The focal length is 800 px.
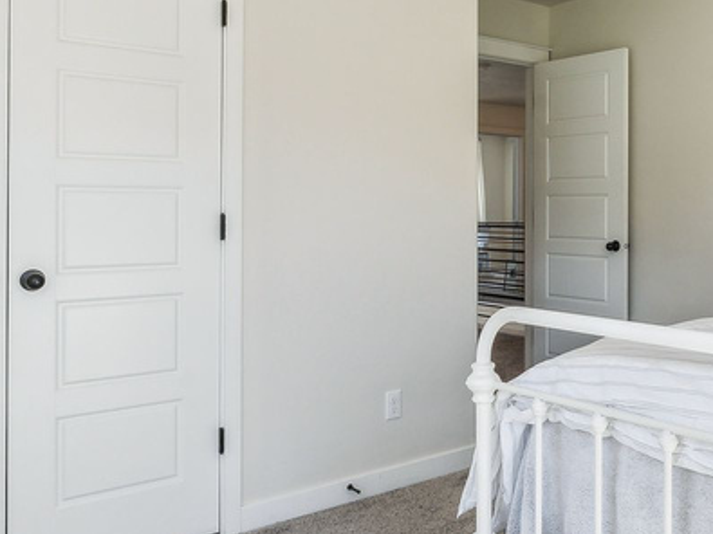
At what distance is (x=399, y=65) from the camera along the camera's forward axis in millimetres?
3291

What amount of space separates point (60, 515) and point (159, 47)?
1493mm

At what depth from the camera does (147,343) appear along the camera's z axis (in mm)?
2925

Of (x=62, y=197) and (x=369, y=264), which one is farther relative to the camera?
(x=369, y=264)

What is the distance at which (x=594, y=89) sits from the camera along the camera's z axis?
13.9 feet

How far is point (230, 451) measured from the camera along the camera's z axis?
3.05 m

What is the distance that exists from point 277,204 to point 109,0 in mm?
841

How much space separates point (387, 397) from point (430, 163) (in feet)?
3.21

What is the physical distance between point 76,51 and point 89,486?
1.35 metres

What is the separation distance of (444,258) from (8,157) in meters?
1.60

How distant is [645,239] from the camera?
4107 millimetres

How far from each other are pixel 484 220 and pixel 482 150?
91cm

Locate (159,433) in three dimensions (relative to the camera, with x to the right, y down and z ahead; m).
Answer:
(-0.60, 0.54, 2.97)

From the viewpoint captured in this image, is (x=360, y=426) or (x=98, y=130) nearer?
(x=98, y=130)

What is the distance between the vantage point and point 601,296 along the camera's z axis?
14.1ft

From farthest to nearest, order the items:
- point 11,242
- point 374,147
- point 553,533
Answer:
point 374,147 → point 11,242 → point 553,533

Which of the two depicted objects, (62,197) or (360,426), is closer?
(62,197)

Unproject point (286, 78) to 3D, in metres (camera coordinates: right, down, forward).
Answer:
(-0.23, -0.70, 3.06)

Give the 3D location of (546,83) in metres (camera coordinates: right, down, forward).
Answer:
(1.12, -1.08, 4.57)

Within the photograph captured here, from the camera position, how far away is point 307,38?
3094 mm

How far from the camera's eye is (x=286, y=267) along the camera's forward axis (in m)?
3.12

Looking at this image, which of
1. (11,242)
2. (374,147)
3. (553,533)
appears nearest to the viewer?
(553,533)

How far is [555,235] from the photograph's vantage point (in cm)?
460
